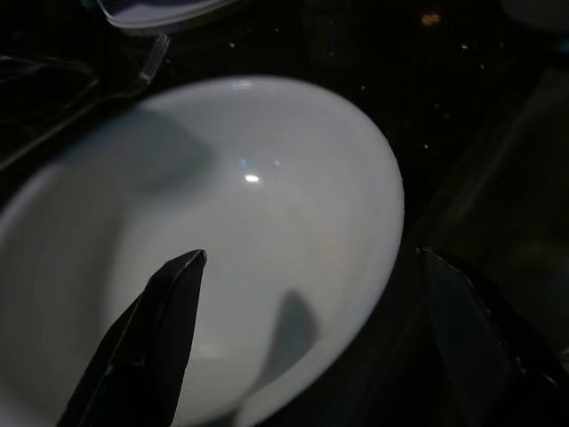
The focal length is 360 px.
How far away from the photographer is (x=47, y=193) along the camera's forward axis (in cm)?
15.1

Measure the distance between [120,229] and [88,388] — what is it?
124 millimetres

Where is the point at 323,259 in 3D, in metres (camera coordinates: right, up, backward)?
(0.017, -0.023, -0.153)

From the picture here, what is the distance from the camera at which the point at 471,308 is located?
0.079 metres

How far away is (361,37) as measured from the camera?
0.933ft

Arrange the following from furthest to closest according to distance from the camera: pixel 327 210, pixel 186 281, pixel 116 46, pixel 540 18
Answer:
1. pixel 116 46
2. pixel 540 18
3. pixel 327 210
4. pixel 186 281

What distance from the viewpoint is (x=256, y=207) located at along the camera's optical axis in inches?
7.20

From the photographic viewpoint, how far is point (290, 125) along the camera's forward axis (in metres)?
0.174

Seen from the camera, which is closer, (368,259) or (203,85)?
(368,259)

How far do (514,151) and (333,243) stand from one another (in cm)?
15.2

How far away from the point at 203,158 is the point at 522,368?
0.526 ft

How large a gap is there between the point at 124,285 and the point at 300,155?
0.338ft

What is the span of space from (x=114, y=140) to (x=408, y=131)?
15.3 centimetres

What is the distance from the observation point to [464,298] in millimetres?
83

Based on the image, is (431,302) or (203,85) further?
(203,85)

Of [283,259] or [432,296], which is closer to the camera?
[432,296]

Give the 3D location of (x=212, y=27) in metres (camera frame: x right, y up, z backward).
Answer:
(-0.075, 0.185, -0.371)

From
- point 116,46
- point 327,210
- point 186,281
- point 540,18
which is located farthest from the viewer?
point 116,46

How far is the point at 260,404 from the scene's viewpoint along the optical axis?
93 mm

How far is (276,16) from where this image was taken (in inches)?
13.97

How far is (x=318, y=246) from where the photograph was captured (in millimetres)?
157

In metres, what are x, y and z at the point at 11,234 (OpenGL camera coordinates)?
(-0.106, -0.011, -0.138)

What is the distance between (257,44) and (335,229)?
0.233m
